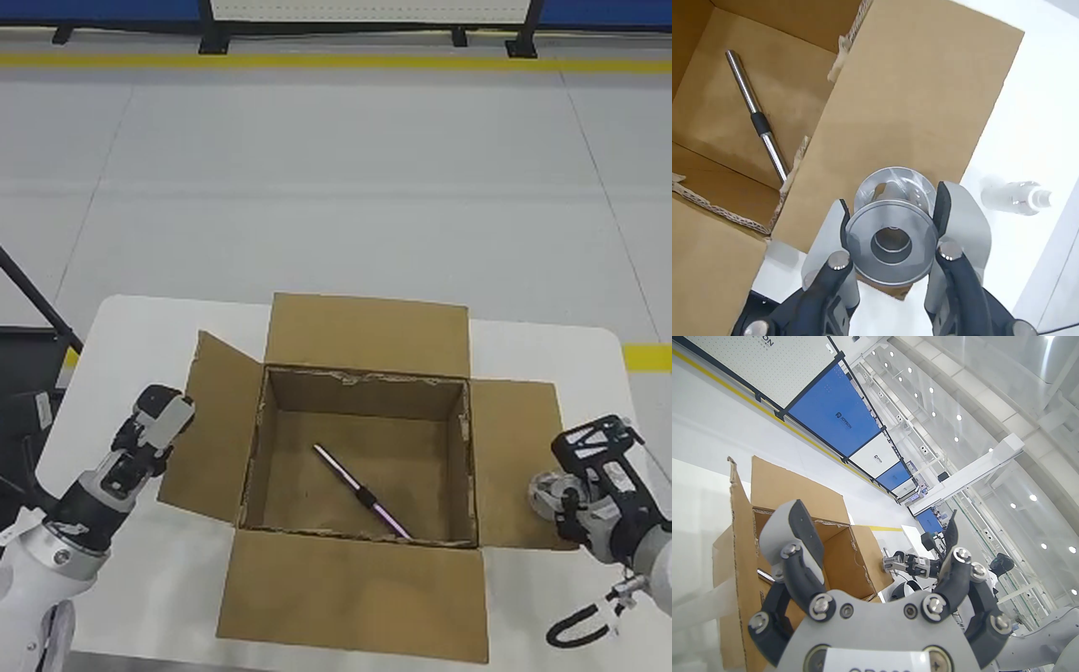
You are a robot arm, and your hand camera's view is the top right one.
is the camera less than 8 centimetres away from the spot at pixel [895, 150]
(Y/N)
N

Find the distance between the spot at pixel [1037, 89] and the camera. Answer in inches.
about 13.1 inches

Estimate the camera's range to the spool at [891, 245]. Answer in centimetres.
about 11.0 centimetres

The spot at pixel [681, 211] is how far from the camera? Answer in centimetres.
about 20.2 centimetres

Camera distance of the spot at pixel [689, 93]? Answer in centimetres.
about 38.4 centimetres

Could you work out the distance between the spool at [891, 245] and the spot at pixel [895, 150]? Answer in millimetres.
about 89 millimetres

